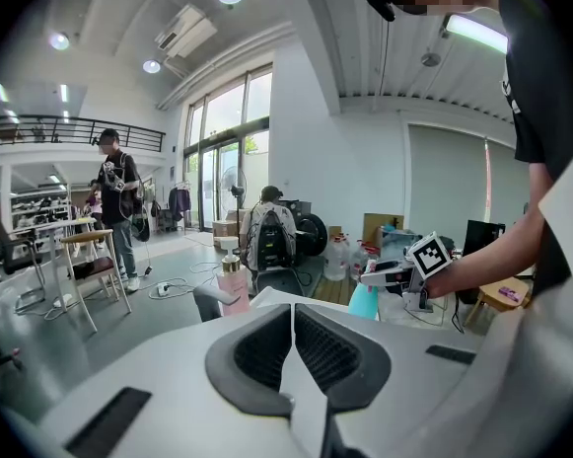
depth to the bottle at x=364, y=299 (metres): 0.34
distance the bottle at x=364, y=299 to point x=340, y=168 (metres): 2.46
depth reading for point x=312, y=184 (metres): 2.60
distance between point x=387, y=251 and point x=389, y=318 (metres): 0.85
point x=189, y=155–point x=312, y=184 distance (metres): 4.59
